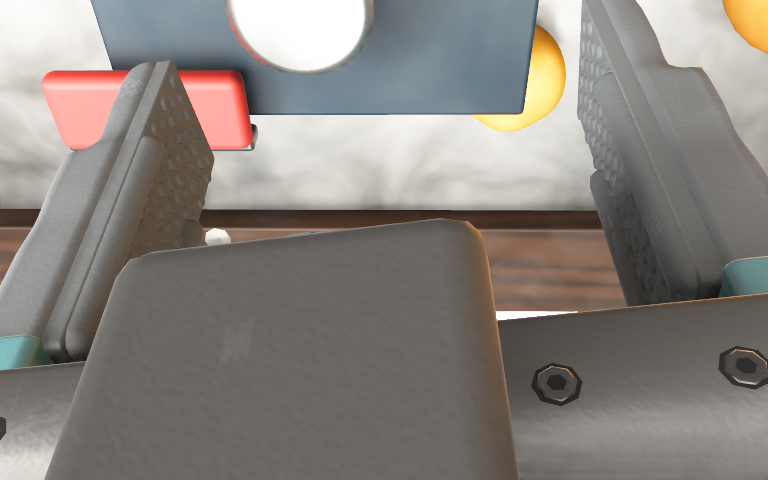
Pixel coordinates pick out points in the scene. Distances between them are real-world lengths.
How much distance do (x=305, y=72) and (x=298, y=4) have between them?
2.2 centimetres

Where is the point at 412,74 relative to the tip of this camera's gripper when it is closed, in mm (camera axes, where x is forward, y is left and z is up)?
(95, -11, 25)

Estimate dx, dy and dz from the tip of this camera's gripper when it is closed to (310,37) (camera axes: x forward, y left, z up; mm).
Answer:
(54, 21, 26)

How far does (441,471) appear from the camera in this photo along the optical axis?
42 mm

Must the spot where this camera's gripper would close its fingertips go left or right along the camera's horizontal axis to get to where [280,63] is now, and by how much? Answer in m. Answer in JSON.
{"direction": "left", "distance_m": 0.031}

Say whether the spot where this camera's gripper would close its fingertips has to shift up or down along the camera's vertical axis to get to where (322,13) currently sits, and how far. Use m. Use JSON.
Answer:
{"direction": "up", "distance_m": 0.032}

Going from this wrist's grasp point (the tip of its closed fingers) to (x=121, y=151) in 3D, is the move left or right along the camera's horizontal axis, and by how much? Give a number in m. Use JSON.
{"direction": "left", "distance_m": 0.047}

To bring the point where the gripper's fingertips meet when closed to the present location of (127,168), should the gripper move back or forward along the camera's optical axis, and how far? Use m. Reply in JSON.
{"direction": "back", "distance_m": 0.031}

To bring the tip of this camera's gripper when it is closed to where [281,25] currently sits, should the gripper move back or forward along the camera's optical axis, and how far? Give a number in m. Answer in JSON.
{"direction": "forward", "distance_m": 0.051}

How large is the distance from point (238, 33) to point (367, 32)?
3.8 centimetres

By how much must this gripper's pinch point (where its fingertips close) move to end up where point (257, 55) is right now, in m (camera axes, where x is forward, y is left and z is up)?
(0.059, 0.038, 0.022)

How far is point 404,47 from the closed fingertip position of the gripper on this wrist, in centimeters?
9.4

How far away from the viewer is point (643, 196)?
0.331ft

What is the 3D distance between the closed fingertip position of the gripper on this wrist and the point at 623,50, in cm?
5.3

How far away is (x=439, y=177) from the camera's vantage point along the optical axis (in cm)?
44.2

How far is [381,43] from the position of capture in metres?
0.242

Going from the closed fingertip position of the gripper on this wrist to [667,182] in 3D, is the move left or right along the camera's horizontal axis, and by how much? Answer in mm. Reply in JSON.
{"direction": "right", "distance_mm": 41}

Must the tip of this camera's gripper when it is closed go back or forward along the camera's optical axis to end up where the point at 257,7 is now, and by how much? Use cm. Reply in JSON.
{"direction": "forward", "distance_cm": 4.8}

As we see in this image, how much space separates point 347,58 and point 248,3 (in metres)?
0.033

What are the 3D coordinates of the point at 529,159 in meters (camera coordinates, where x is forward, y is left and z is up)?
(0.430, -0.089, 0.049)
